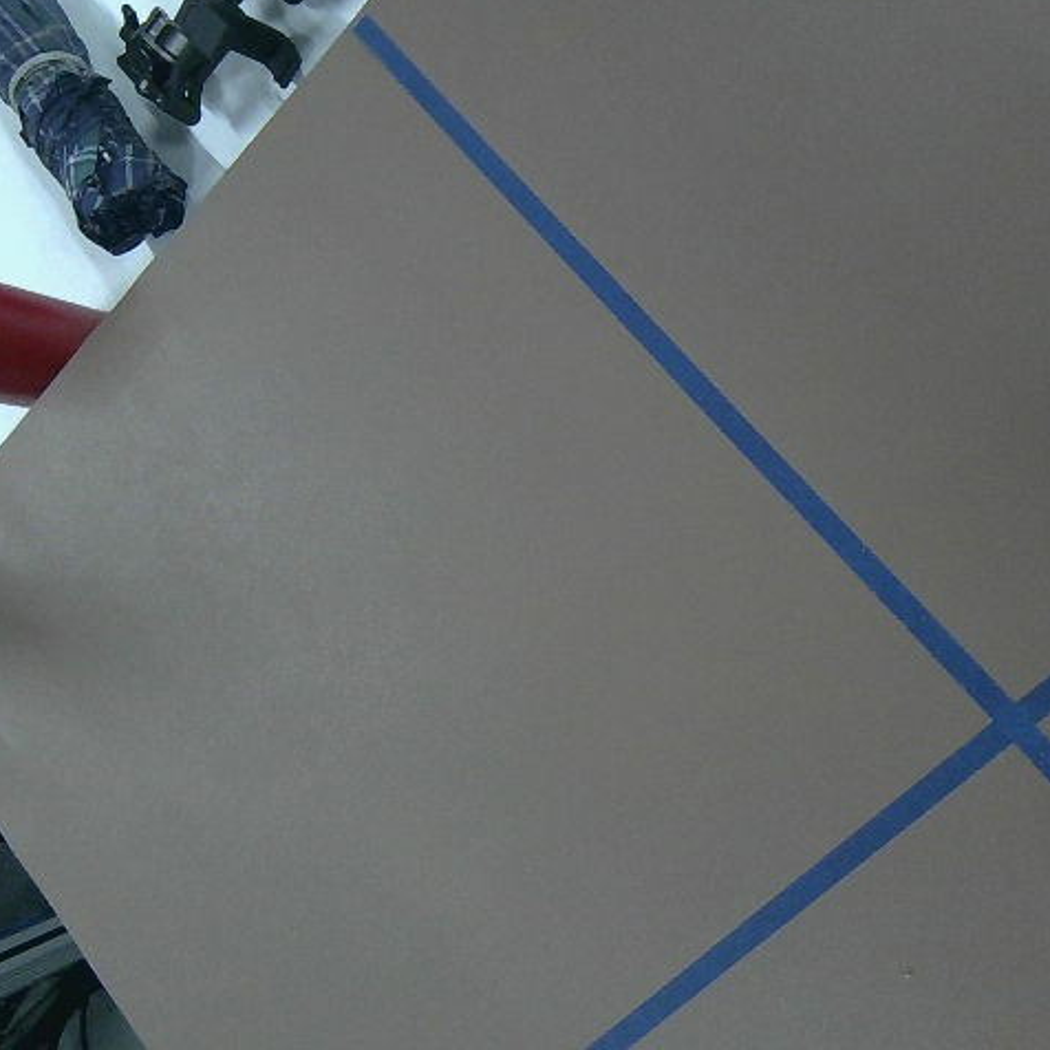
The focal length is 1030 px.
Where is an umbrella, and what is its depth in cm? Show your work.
Pixel: (124, 195)
Edges: (22, 133), (106, 80)
Size in the image = sqrt((106 - 22)**2 + (133 - 80)**2) = 99 px
Physical size ~ 5.5 cm
Distance from the camera = focal length * physical size / size in the image = 1030 * 5.5 / 99 = 57.2 cm
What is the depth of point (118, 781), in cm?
48.7
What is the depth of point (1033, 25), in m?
0.370
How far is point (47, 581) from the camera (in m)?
0.500
